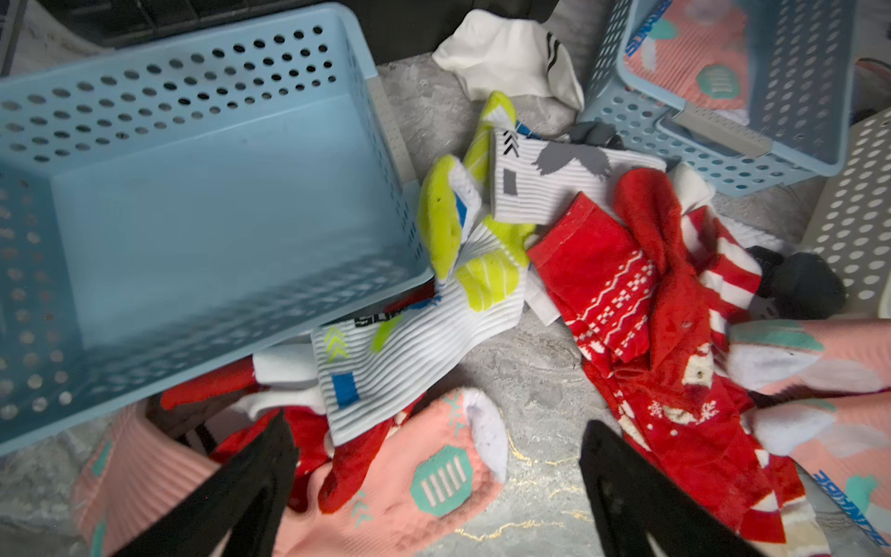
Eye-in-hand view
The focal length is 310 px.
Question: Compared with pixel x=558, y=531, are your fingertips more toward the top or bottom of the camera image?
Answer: top

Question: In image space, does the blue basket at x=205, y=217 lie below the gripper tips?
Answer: no

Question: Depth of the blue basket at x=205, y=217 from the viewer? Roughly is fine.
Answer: about 278mm

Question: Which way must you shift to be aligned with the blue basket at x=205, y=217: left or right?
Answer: left

